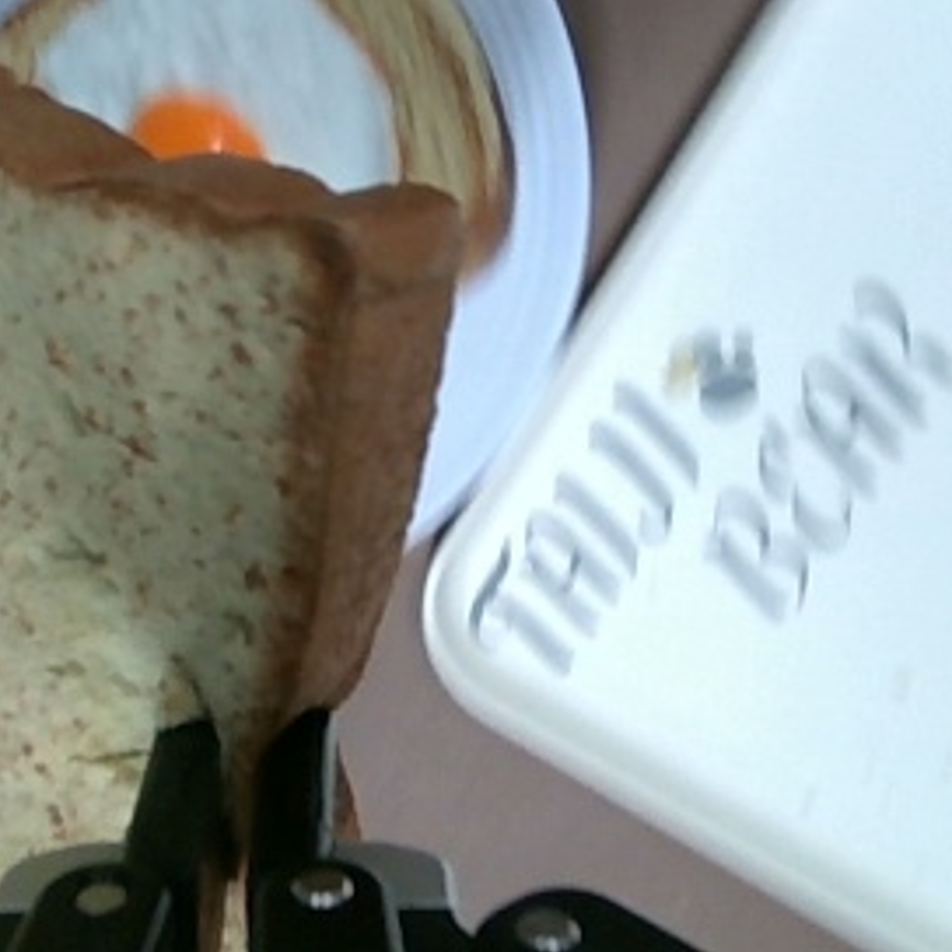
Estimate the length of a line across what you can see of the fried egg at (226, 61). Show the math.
Real size ~ 7.4 cm
Edge pixels: (64, 30), (387, 92)
Apparent size = sqrt((387 - 64)**2 + (92 - 30)**2) = 329 px
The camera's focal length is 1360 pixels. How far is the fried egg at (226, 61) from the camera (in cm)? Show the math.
Distance = focal length * real size / apparent size = 1360 * 7.4 / 329 = 30.6 cm
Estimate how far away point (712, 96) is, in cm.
32.0
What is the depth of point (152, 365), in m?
0.14
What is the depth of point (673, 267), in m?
0.33
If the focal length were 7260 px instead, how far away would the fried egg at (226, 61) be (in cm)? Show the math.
Distance = focal length * real size / apparent size = 7260 * 7.4 / 329 = 163.3 cm
